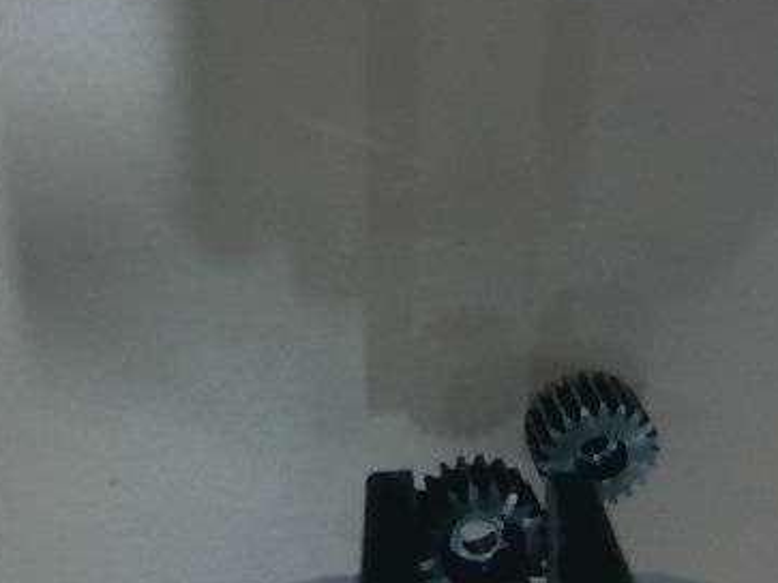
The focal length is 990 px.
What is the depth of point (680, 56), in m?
0.159
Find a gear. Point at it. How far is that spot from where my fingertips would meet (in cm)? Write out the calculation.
Where the fingertips would meet: at (479, 534), depth ≈ 16.0 cm
Gear: at (590, 425), depth ≈ 16.9 cm
Ahead = object depth - fingertip depth = 16.9 - 16.0 = 0.9 cm
Right of the fingertips ≈ 1.9 cm
Down from the fingertips ≈ -1.5 cm
Total distance = sqrt(ahead^2 + right^2 + down^2) = sqrt(0.9^2 + 1.9^2 + (-1.5)^2) = 2.6 cm
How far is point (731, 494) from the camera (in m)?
0.192
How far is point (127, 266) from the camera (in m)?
0.159
